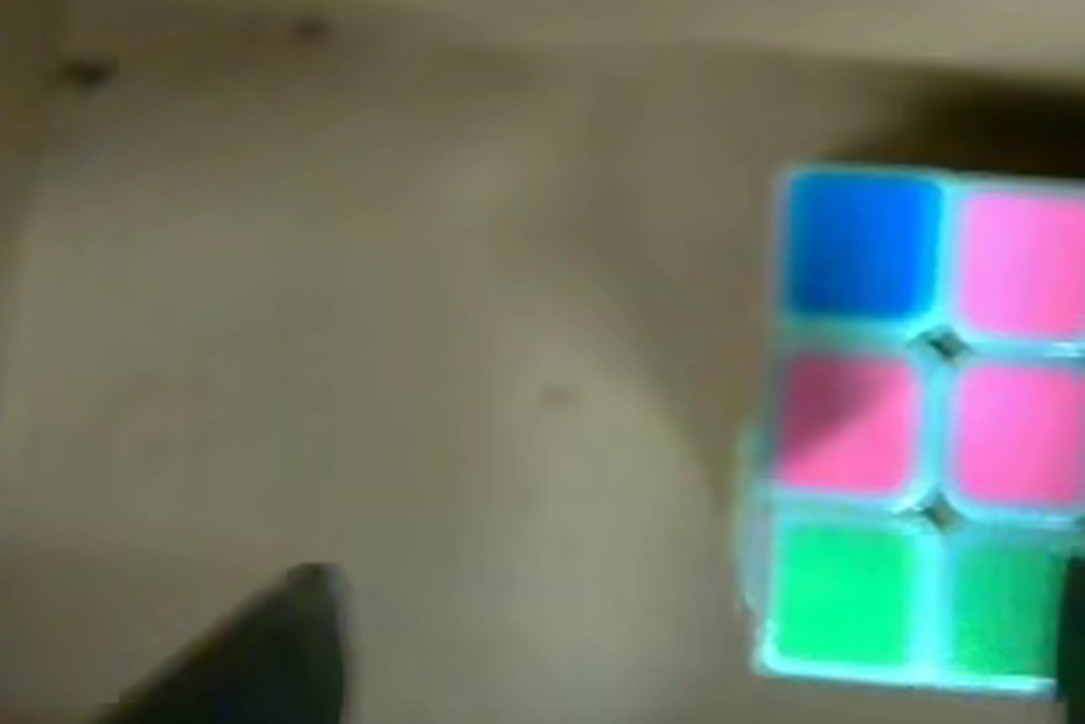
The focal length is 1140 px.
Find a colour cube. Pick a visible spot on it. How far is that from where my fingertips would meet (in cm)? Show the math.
Where the fingertips would meet: at (666, 626), depth ≈ 9.5 cm
Colour cube: at (1023, 403), depth ≈ 12.2 cm
Ahead = object depth − fingertip depth = 12.2 − 9.5 = 2.7 cm
Right of the fingertips ≈ 3.8 cm
Down from the fingertips ≈ -1.4 cm
Distance = √(ahead² + right² + down²) = √(2.7² + 3.8² + (-1.4)²) = 4.9 cm
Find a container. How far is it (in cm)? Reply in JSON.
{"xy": [183, 120], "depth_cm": 18.7}
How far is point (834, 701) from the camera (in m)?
0.180
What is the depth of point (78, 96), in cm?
18.8
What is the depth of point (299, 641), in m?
0.081
